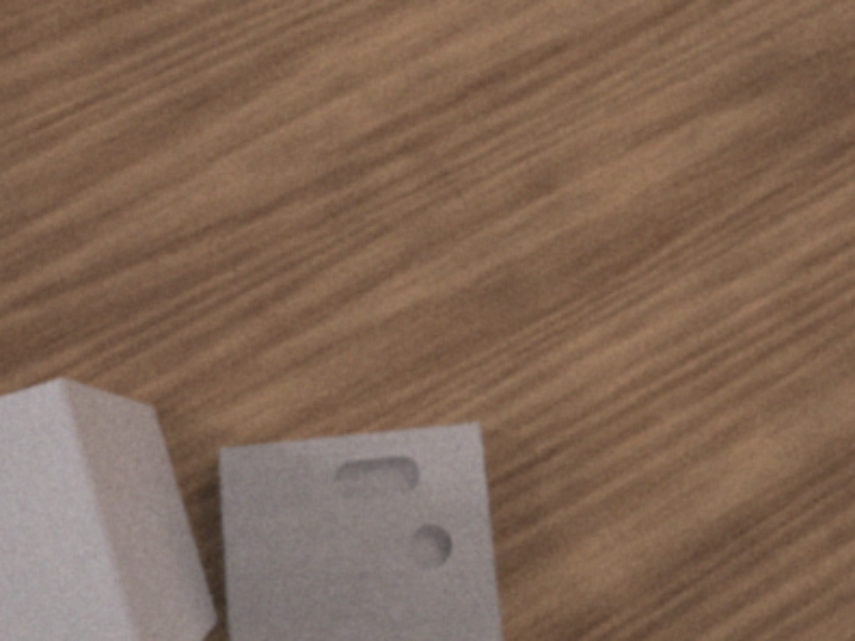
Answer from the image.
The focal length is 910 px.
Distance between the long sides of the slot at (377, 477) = 1.0 centimeters
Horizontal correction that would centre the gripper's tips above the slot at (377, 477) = 1.8 centimeters
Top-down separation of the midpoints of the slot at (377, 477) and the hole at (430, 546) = 2.4 centimeters
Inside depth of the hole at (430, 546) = 0.5 centimeters
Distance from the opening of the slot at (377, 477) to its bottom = 0.5 centimeters
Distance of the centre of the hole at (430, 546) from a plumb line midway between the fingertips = 1.3 centimeters
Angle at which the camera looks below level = 80 deg
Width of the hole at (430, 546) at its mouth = 1.2 centimeters
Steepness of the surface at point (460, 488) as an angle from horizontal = 0 deg
